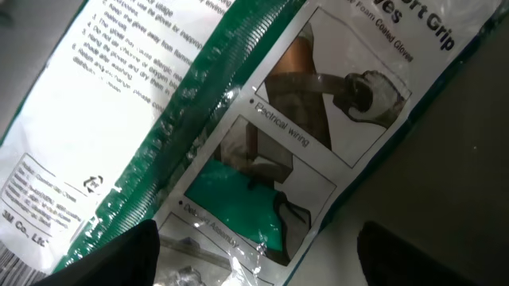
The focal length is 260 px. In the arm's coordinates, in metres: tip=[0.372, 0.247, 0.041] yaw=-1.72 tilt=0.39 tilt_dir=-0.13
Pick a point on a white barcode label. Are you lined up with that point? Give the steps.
White barcode label: at (17, 272)
Where the gripper would land: (254, 221)
Gap right in the picture ≈ -0.095 m
Gap up in the picture ≈ -0.019 m
Picture right, in the arm's axes = (cos(yaw), sin(yaw)) = (cos(-1.72), sin(-1.72)) = (-0.149, -0.989)
Picture up, in the arm's axes = (-sin(yaw), cos(yaw)) = (0.989, -0.149)
Move = gap right · picture right + gap up · picture up = -0.095 · (-0.149, -0.989) + (-0.019) · (0.989, -0.149) = (-0.005, 0.097) m
Goal = tip + move = (0.372, 0.247) + (-0.005, 0.097) = (0.367, 0.344) m
Distance to move = √((-0.005)² + 0.097²) = 0.097 m
Lined up (within 0.02 m)? 0.097 ≥ 0.02, so no
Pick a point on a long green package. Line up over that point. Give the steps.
Long green package: at (215, 108)
Where the gripper would land: (254, 221)
Gap right in the picture ≈ -0.016 m
Gap up in the picture ≈ 0.047 m
Picture right, in the arm's axes = (cos(yaw), sin(yaw)) = (cos(-1.72), sin(-1.72)) = (-0.149, -0.989)
Picture up, in the arm's axes = (-sin(yaw), cos(yaw)) = (0.989, -0.149)
Move = gap right · picture right + gap up · picture up = -0.016 · (-0.149, -0.989) + 0.047 · (0.989, -0.149) = (0.049, 0.009) m
Goal = tip + move = (0.372, 0.247) + (0.049, 0.009) = (0.421, 0.256) m
Distance to move = √(0.049² + 0.009²) = 0.050 m
Lined up to begin with (within 0.02 m)? 0.050 ≥ 0.02, so no
